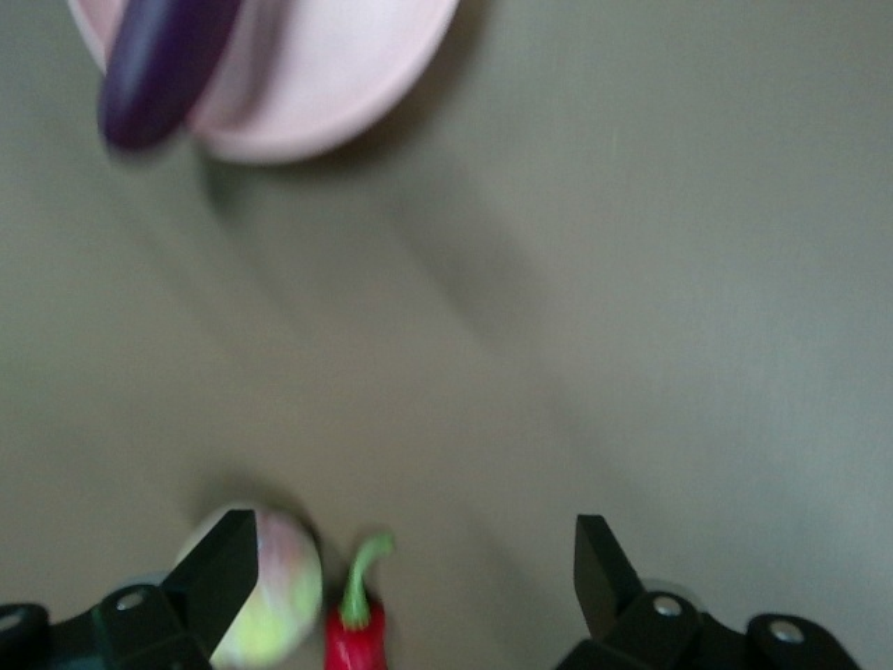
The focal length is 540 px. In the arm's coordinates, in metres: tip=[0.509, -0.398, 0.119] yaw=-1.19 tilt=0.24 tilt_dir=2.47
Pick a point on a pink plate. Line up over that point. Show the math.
Pink plate: at (311, 70)
Going straight down, the gripper lands at: (480, 409)
Offset right in the picture ≈ -0.076 m
Offset up in the picture ≈ 0.170 m
Picture right, in the arm's axes = (cos(yaw), sin(yaw)) = (cos(-1.19), sin(-1.19)) = (0.372, -0.928)
Picture up, in the arm's axes = (-sin(yaw), cos(yaw)) = (0.928, 0.372)
Move = offset right × picture right + offset up × picture up = -0.076 × (0.372, -0.928) + 0.170 × (0.928, 0.372) = (0.129, 0.134) m
Target = tip + move = (0.509, -0.398) + (0.129, 0.134) = (0.638, -0.264) m
Length of the move = √(0.129² + 0.134²) = 0.186 m
Lined up to begin with (within 0.02 m)? 0.186 ≥ 0.02, so no
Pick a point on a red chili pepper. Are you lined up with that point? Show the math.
Red chili pepper: at (355, 627)
Going straight down, the gripper lands at: (480, 409)
Offset right in the picture ≈ -0.069 m
Offset up in the picture ≈ -0.124 m
Picture right, in the arm's axes = (cos(yaw), sin(yaw)) = (cos(-1.19), sin(-1.19)) = (0.372, -0.928)
Picture up, in the arm's axes = (-sin(yaw), cos(yaw)) = (0.928, 0.372)
Move = offset right × picture right + offset up × picture up = -0.069 × (0.372, -0.928) + (-0.124) × (0.928, 0.372) = (-0.141, 0.018) m
Target = tip + move = (0.509, -0.398) + (-0.141, 0.018) = (0.368, -0.380) m
Length of the move = √((-0.141)² + 0.018²) = 0.142 m
Lined up (within 0.02 m)? 0.142 ≥ 0.02, so no
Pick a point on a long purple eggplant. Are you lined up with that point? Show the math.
Long purple eggplant: at (169, 48)
Going straight down, the gripper lands at: (480, 409)
Offset right in the picture ≈ -0.120 m
Offset up in the picture ≈ 0.171 m
Picture right, in the arm's axes = (cos(yaw), sin(yaw)) = (cos(-1.19), sin(-1.19)) = (0.372, -0.928)
Picture up, in the arm's axes = (-sin(yaw), cos(yaw)) = (0.928, 0.372)
Move = offset right × picture right + offset up × picture up = -0.120 × (0.372, -0.928) + 0.171 × (0.928, 0.372) = (0.114, 0.175) m
Target = tip + move = (0.509, -0.398) + (0.114, 0.175) = (0.623, -0.223) m
Length of the move = √(0.114² + 0.175²) = 0.209 m
Lined up (within 0.02 m)? 0.209 ≥ 0.02, so no
